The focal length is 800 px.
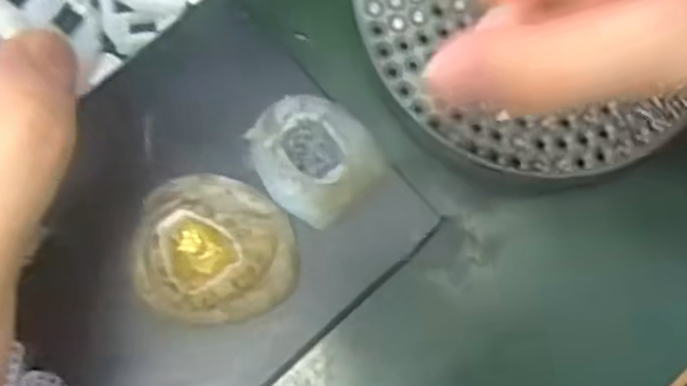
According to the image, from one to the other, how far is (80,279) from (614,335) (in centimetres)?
27.0

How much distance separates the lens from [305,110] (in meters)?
0.228

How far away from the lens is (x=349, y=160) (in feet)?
0.738

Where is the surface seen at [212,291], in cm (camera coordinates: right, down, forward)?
(-3.3, 2.6, 21.4)

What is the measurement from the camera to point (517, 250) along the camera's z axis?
38.8 cm

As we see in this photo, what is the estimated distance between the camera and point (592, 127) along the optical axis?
23.9 cm

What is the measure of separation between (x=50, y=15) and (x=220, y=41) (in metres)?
0.049

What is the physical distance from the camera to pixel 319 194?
0.733 feet

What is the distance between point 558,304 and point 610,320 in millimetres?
30

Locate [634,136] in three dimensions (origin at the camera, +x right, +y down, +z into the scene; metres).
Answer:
(0.090, -0.018, 0.237)

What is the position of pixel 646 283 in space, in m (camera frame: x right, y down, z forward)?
(0.156, 0.046, 0.389)

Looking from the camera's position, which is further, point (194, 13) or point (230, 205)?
point (194, 13)

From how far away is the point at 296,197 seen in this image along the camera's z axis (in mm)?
224

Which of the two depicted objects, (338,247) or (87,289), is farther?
(338,247)

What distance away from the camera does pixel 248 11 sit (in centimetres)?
25.2

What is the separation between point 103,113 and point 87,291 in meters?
0.049

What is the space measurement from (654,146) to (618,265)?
0.174 meters

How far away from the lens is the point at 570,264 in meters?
0.394

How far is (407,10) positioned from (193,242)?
0.311 feet

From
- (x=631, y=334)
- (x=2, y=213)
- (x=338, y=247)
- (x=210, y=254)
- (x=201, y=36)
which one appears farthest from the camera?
(x=631, y=334)

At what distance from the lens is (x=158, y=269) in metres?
0.212

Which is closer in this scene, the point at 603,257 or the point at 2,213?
the point at 2,213

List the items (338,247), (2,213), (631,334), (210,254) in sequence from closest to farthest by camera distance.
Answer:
(2,213)
(210,254)
(338,247)
(631,334)
